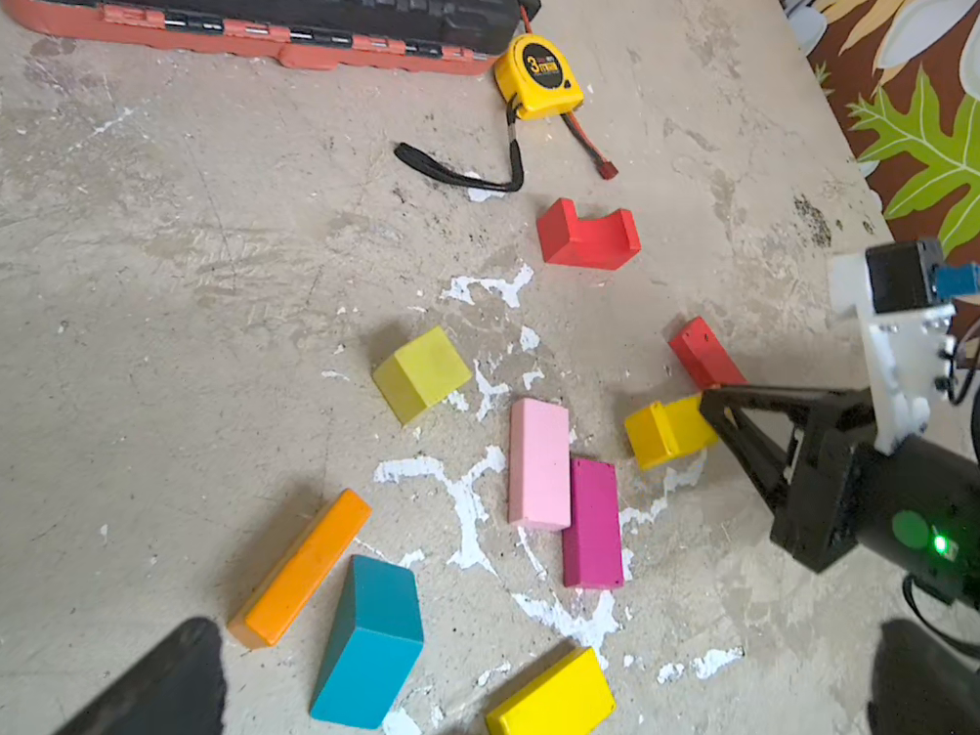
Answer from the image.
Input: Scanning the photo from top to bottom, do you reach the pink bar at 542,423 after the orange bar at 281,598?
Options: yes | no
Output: no
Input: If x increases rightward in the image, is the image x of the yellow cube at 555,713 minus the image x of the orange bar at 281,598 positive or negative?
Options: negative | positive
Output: positive
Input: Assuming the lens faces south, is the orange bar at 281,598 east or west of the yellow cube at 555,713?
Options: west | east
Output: east
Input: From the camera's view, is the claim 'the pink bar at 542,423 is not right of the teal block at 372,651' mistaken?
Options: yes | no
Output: yes
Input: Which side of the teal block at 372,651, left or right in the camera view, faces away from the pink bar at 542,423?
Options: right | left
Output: left
